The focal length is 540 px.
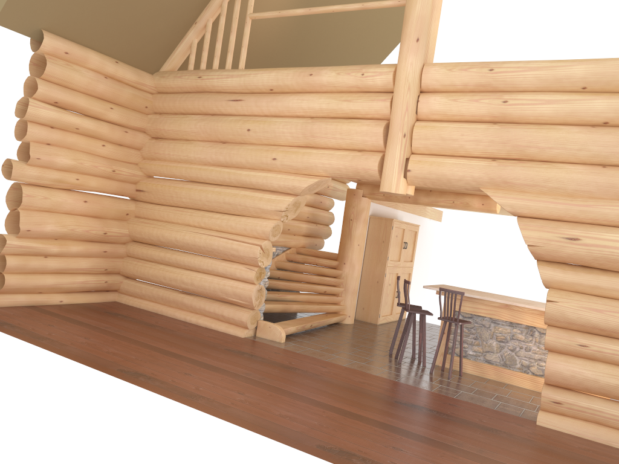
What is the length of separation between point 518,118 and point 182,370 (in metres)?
5.32

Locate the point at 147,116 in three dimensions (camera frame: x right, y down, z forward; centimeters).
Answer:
(-310, -220, 1025)

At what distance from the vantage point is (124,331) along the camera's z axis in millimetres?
7993

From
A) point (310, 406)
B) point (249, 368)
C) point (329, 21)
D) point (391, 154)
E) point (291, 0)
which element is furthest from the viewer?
point (329, 21)

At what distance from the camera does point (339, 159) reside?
8094mm

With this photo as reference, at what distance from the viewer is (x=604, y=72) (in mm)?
6416

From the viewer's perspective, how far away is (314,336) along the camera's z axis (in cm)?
970

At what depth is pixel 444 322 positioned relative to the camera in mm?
8245

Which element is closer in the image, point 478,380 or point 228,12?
point 478,380

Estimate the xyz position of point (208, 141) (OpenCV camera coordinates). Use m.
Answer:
(-1.81, -1.63, 9.64)

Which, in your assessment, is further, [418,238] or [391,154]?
[418,238]

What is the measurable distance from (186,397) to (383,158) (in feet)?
14.1

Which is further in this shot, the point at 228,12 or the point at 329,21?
the point at 329,21

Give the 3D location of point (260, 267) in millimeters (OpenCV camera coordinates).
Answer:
(-803, 584, 8850)

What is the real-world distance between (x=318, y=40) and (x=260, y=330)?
7040 mm

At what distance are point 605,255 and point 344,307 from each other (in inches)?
239

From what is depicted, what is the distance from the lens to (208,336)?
27.8ft

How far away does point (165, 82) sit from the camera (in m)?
10.1

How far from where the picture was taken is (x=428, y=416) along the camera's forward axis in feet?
20.1

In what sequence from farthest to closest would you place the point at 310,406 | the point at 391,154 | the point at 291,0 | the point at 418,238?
the point at 418,238 → the point at 291,0 → the point at 391,154 → the point at 310,406

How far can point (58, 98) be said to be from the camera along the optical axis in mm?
8606

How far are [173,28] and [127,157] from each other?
2514mm

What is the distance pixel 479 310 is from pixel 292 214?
11.1 ft
